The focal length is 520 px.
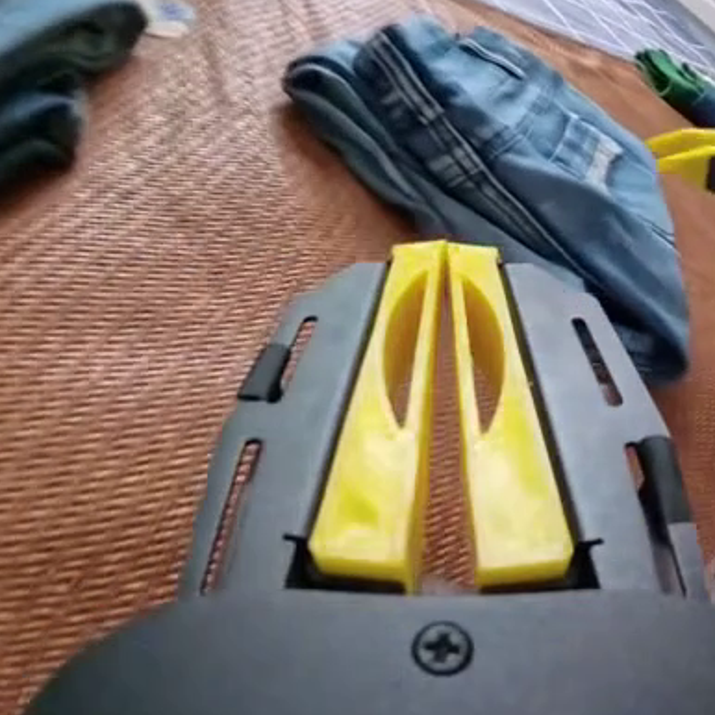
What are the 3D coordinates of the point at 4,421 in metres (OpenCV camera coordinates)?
(-0.122, 0.027, 0.162)

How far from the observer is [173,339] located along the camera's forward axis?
8.14 inches

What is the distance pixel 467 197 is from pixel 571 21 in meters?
0.83

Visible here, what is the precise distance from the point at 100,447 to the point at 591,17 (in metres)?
1.20

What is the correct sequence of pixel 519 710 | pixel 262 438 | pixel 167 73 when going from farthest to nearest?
pixel 167 73
pixel 262 438
pixel 519 710

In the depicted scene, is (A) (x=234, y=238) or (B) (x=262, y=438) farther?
(A) (x=234, y=238)

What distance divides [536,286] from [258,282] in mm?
160

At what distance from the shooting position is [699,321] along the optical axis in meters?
0.39

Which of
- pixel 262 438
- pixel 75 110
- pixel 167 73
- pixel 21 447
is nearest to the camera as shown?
pixel 262 438

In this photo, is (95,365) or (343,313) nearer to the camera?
(343,313)

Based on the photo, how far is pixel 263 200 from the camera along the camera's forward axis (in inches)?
10.39

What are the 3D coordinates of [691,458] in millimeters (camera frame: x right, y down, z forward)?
(220, 78, 305)

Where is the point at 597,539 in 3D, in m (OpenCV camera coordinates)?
(0.031, 0.026, 0.064)

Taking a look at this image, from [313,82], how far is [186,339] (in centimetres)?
19.0

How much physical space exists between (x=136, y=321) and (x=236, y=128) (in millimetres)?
144

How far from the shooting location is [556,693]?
47mm

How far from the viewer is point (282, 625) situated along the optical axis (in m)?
0.06

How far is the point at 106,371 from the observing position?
188 millimetres

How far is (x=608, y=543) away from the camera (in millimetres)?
63

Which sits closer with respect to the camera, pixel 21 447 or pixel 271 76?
pixel 21 447

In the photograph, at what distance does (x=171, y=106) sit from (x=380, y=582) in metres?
0.29

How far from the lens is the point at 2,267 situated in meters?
0.18

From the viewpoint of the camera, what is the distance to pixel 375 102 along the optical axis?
0.29 meters
